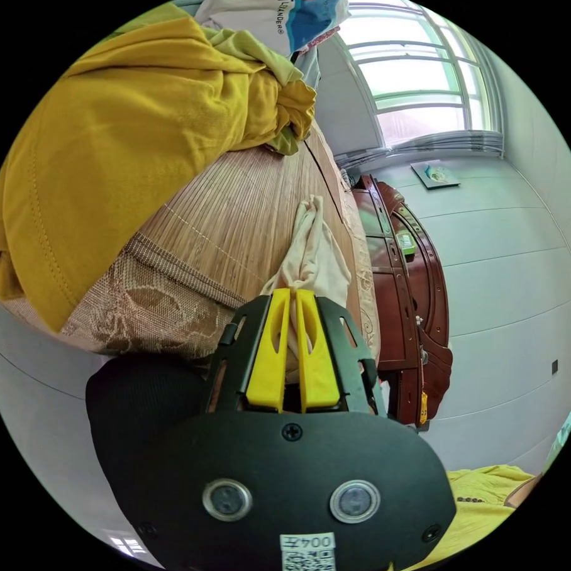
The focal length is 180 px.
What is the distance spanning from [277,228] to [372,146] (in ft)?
11.453

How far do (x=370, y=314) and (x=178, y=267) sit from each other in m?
1.401

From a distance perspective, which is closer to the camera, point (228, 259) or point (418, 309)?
point (228, 259)

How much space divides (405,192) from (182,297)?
10.928ft

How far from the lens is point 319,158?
1.064 meters

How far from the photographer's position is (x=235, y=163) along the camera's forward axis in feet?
1.001

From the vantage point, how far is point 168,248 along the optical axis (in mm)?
167

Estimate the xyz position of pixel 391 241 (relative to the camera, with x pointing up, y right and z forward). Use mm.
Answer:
(518, 1198, 1767)

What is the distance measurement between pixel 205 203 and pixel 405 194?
126.56 inches

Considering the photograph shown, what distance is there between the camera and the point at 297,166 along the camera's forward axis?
639mm

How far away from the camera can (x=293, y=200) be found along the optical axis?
526 millimetres

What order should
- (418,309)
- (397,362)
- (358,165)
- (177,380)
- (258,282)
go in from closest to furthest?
(177,380) → (258,282) → (397,362) → (418,309) → (358,165)

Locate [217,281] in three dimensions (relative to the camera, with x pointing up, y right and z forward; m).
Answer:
(0.006, -0.088, 0.223)

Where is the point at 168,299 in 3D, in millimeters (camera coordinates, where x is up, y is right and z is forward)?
(-14, -129, 170)

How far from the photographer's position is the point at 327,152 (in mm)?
1623

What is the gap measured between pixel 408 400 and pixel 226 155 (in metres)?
1.799

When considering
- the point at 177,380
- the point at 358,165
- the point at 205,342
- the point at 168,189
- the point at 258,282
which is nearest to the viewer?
the point at 168,189

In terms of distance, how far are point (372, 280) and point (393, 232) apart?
82.5cm

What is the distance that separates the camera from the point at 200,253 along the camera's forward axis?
207mm

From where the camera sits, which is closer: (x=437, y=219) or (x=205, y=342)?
(x=205, y=342)

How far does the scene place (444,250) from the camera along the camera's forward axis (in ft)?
5.296

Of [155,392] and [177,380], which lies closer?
[155,392]

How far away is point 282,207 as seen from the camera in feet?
1.457
